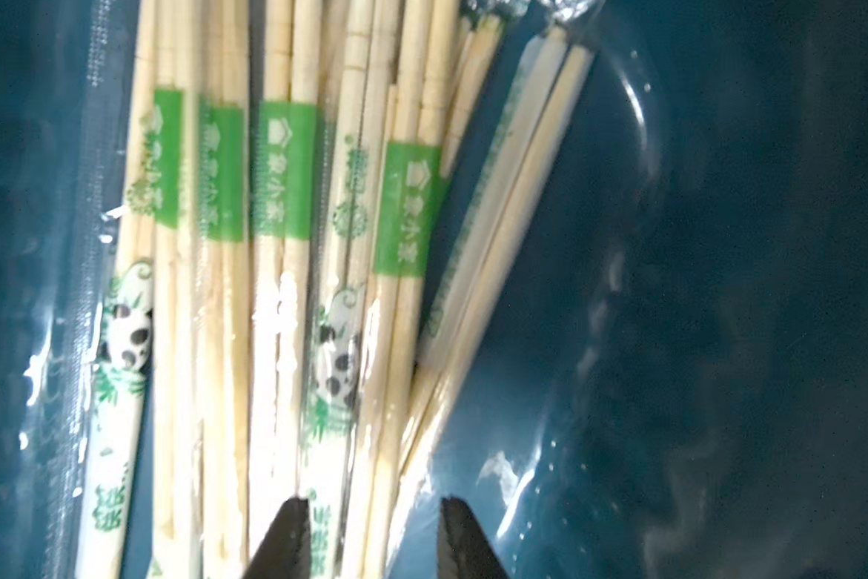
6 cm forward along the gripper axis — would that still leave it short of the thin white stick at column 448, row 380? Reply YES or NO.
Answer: NO
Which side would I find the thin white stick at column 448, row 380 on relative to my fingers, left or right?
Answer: right
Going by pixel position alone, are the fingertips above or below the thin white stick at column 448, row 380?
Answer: below
